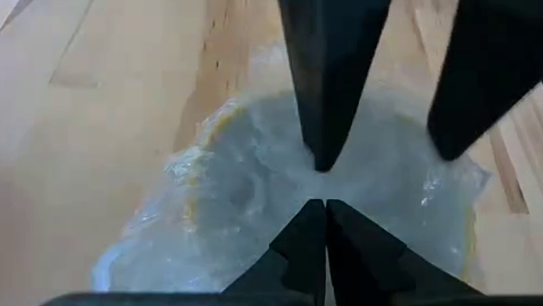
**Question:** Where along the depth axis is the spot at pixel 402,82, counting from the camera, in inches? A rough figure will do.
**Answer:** Depth: 10 in.

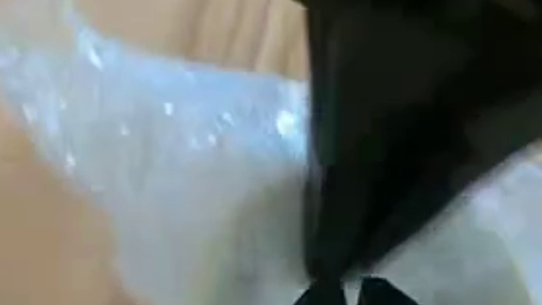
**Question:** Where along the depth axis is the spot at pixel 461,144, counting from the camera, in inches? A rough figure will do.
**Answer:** Depth: 4 in.

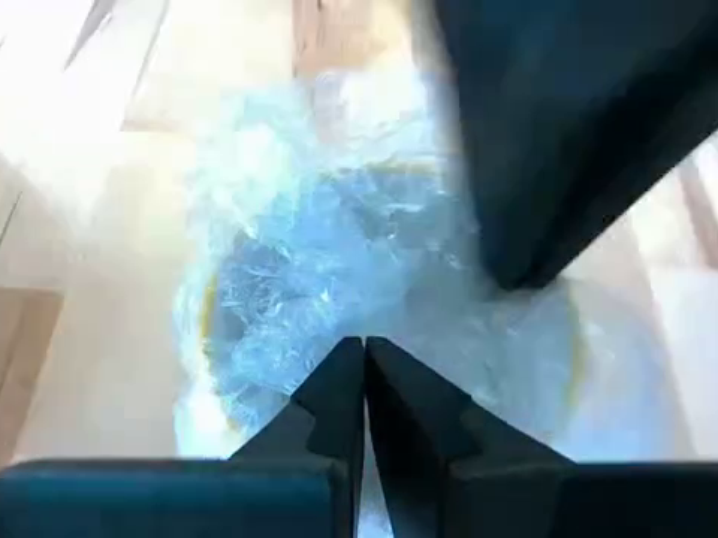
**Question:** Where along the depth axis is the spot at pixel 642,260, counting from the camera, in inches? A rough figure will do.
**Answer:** Depth: 10 in.

